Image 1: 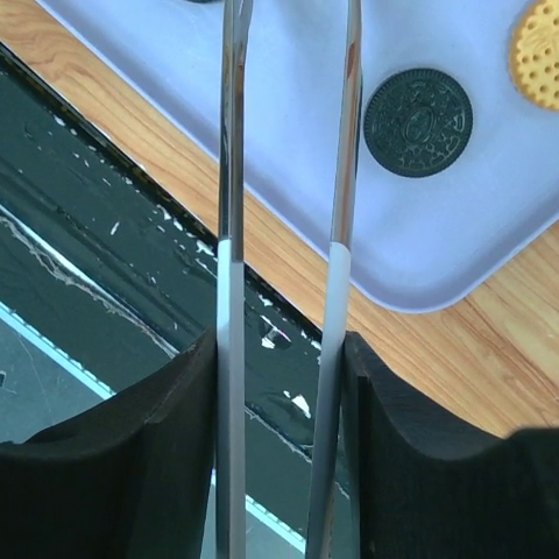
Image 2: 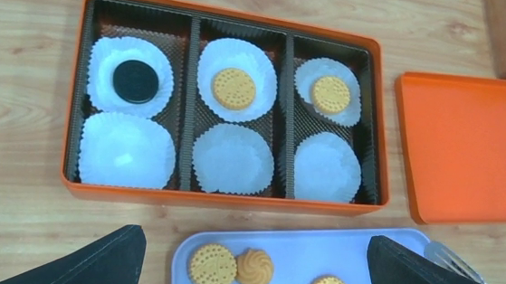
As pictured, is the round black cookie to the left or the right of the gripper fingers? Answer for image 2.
Left.

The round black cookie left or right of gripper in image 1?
Right.

